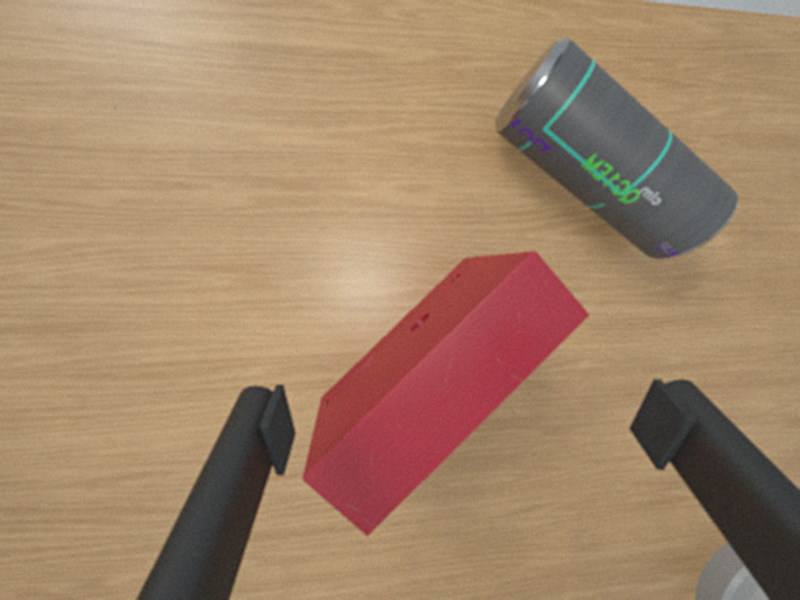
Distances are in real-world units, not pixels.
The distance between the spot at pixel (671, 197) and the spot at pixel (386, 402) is 0.181 meters.
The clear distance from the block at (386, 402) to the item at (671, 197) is 0.064 meters.
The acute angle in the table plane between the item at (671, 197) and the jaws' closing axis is 35 degrees.
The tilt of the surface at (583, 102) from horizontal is 13 degrees.
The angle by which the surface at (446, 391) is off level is 0 degrees.
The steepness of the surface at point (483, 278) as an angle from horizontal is 90 degrees.
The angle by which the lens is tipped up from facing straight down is 9 degrees.
